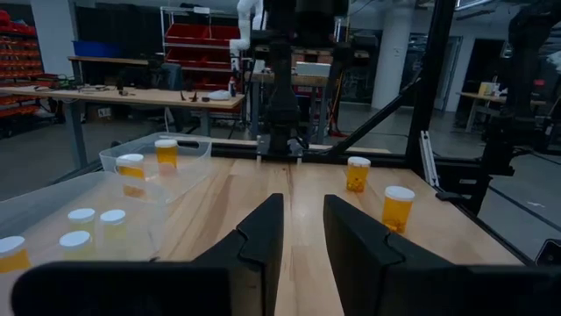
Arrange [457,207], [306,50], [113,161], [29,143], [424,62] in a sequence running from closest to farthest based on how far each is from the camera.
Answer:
[306,50] → [113,161] → [457,207] → [424,62] → [29,143]

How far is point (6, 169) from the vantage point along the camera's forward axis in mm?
2761

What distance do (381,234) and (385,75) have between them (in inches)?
223.63

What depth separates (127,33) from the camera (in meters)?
4.179

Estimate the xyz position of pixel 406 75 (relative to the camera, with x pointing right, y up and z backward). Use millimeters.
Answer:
(2319, 1596, -5305)

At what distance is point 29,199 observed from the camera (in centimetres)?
34.8

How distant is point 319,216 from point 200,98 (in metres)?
2.232

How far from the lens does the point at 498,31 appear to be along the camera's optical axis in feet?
16.679

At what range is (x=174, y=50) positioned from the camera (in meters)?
3.951

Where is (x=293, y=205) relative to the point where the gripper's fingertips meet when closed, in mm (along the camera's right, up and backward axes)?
(9, -65, -422)

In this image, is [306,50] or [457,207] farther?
[457,207]

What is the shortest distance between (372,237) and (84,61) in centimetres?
466.9

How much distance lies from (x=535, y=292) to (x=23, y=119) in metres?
5.635

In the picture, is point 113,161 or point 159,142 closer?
point 113,161

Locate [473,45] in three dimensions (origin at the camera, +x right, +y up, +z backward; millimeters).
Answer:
(3504, 2122, -5152)

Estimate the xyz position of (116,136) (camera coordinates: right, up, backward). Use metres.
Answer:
(-2.197, 0.322, -3.715)

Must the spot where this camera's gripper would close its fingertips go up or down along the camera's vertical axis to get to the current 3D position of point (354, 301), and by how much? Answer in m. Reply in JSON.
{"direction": "down", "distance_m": 0.019}

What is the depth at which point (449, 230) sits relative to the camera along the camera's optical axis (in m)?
0.482

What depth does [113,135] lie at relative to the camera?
147.70 inches

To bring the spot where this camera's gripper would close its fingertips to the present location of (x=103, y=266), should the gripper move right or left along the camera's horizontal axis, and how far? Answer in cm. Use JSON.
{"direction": "left", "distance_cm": 3.3}

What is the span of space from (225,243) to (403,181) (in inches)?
27.65

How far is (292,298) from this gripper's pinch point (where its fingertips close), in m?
0.248

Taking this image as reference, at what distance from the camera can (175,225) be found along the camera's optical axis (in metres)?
0.439

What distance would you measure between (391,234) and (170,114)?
12.383 feet

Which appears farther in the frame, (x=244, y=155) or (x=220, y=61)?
(x=220, y=61)

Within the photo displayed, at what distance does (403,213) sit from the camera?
453 millimetres

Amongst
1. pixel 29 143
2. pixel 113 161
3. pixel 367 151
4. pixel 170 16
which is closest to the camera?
pixel 113 161
